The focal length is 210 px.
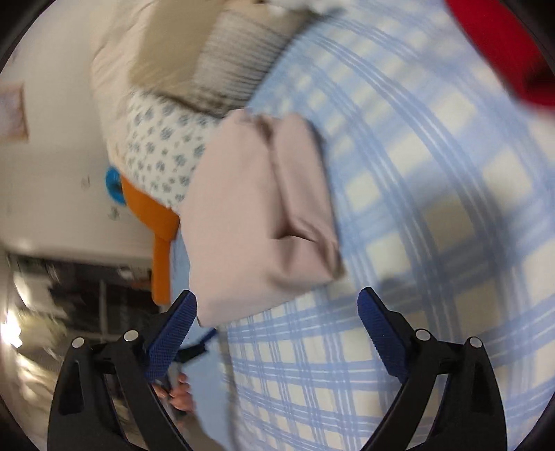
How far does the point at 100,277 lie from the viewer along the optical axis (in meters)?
2.177

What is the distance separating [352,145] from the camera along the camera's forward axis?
0.164 metres

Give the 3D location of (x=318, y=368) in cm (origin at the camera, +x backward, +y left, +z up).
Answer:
(-17.5, -4.0, -13.6)

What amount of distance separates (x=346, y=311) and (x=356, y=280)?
0.093ft

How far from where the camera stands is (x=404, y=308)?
11.5 cm

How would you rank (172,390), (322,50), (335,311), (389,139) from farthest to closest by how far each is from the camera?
1. (172,390)
2. (322,50)
3. (335,311)
4. (389,139)

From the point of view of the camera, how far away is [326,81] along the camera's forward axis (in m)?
0.207

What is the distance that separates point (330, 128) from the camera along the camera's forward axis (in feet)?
0.634

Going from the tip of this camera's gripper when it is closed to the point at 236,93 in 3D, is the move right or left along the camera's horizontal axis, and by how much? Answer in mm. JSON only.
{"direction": "left", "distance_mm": 99}

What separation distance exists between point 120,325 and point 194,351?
285.4 centimetres

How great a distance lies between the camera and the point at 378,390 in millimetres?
114

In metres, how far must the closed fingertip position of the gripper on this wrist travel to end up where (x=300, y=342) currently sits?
0.113

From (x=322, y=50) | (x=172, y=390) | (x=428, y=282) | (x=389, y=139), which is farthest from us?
(x=172, y=390)

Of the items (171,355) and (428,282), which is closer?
(171,355)

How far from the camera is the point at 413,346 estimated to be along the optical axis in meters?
0.058

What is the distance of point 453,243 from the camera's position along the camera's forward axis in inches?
3.65

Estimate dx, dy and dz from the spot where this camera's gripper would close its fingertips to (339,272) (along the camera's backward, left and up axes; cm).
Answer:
(-4.2, -5.1, 0.1)

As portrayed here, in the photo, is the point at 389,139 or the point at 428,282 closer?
the point at 428,282

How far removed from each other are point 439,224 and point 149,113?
66.2 centimetres

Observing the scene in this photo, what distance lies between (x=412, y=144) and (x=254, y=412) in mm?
437

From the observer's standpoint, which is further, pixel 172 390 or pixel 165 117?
pixel 165 117

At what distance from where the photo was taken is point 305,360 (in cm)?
19.3

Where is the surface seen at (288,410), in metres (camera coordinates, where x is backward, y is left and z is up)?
(-0.201, -0.013, -0.231)

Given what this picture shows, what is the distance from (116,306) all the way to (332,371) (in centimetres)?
320.5

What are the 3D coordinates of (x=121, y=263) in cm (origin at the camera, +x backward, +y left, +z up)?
(-139.0, 128.4, -27.0)

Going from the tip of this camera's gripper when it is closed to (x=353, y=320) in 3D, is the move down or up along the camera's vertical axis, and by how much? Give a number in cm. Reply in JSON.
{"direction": "down", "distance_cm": 3.4}

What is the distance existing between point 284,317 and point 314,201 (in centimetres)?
13.7
